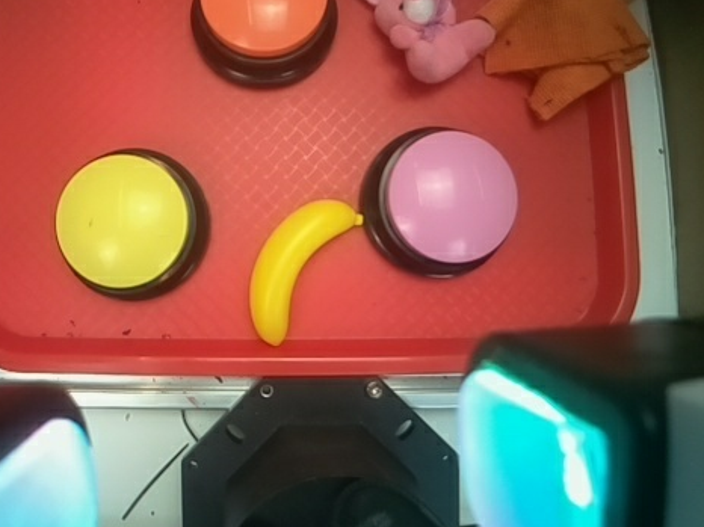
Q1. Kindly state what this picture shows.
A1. The picture shows a gripper positioned near a red tray that holds colourful round buttons, a toy banana, a pink plush toy and an orange cloth.

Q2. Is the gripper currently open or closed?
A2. The gripper is open.

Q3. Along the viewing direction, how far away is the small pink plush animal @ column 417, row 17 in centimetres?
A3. 27.2 cm

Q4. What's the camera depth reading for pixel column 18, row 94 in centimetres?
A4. 26.7 cm

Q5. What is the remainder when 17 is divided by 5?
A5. The remainder is 2.

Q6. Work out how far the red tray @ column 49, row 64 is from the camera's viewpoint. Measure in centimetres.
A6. 27.1 cm

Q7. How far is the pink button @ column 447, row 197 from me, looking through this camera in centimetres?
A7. 27.1 cm

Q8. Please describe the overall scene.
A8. A red tray with a textured surface holds several round push buttons with dark bases, along with a toy banana, a pink plush toy and an orange cloth. Parts of a gripper with glowing, bluish fingertips are visible along the lower edge of the view.

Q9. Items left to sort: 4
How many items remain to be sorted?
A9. 4 items

